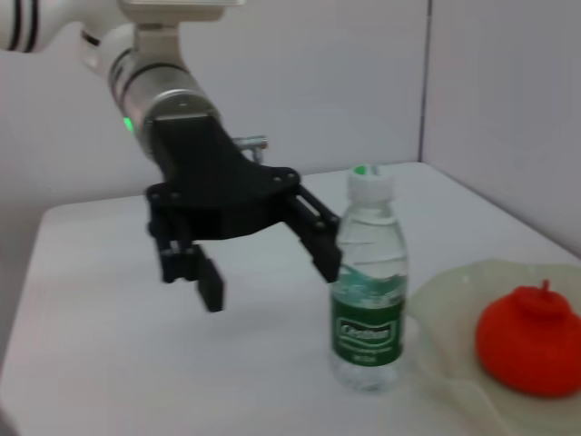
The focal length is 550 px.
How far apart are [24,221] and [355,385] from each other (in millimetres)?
585

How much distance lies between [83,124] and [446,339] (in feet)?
1.87

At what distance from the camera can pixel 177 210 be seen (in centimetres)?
30.9

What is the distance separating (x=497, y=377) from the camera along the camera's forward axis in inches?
16.99

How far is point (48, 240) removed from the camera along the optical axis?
0.69m

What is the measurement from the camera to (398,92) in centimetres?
89.1

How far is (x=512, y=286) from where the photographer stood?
0.49 meters

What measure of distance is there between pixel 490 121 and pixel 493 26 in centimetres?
12.2

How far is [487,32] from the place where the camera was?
2.406ft

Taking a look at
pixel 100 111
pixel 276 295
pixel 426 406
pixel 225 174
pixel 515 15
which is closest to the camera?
pixel 225 174

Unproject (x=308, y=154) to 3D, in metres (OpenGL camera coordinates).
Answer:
(0.019, 0.105, -0.893)

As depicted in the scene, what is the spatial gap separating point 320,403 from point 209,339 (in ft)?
0.42

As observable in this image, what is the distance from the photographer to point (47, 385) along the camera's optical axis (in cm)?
44.7

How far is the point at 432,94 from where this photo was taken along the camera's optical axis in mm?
884

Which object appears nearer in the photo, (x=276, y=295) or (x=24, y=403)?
(x=24, y=403)

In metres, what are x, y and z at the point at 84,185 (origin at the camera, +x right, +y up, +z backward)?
(-0.307, 0.049, -0.804)

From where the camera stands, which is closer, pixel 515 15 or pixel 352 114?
pixel 515 15
